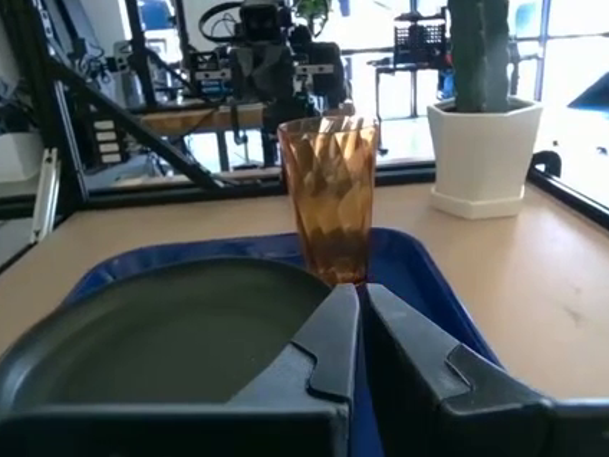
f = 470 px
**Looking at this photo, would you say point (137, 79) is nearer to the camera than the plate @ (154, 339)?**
Nope.

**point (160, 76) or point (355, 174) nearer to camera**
Point (355, 174).

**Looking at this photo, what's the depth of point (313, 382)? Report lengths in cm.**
6.2 centimeters.

